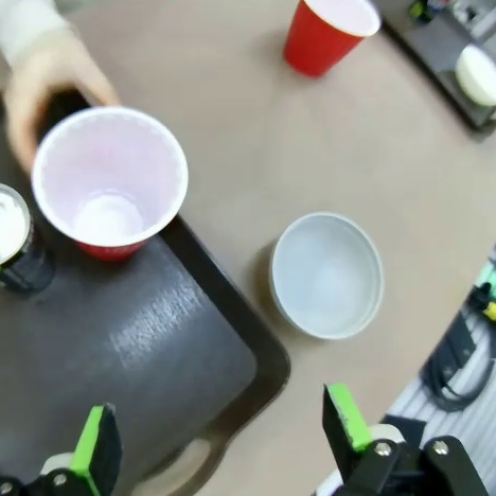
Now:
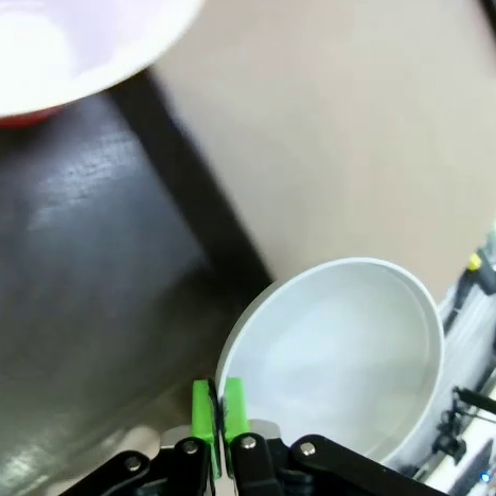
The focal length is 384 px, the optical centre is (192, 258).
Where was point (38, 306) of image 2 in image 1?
[107, 352]
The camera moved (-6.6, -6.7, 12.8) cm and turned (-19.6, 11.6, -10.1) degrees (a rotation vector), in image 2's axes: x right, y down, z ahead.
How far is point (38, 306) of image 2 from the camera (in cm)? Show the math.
Same point in image 1: (107, 352)
Lens distortion: too large to triangulate
Estimated depth: about 16.4 cm
